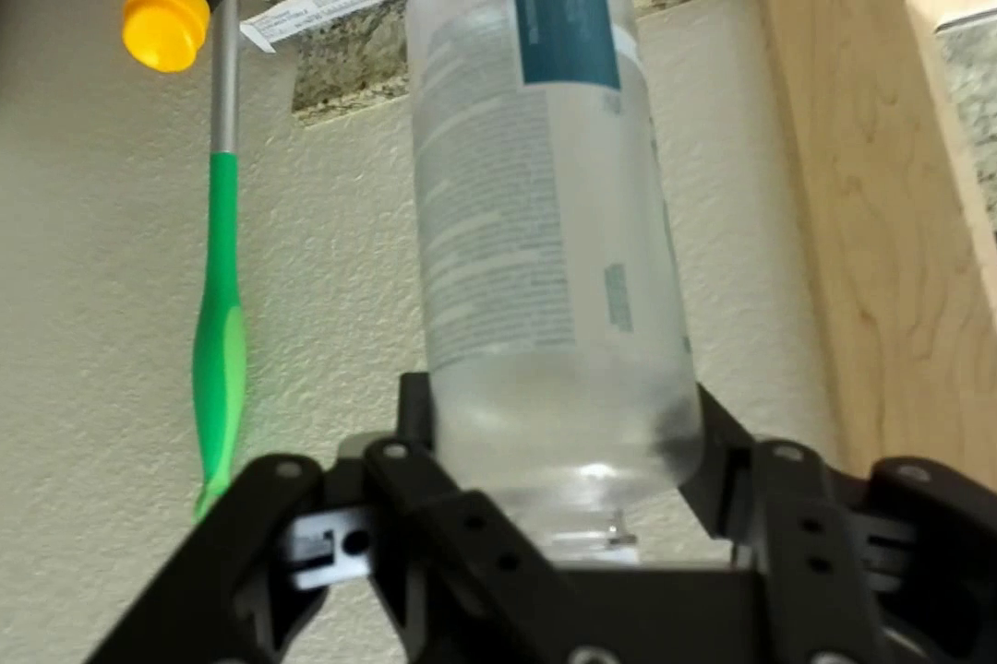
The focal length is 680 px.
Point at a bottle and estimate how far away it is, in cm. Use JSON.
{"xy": [569, 420], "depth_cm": 12.9}
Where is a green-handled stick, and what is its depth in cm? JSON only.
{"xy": [220, 342], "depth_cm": 40.3}
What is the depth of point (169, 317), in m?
0.55
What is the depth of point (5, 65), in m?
0.81
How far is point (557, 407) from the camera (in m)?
0.13
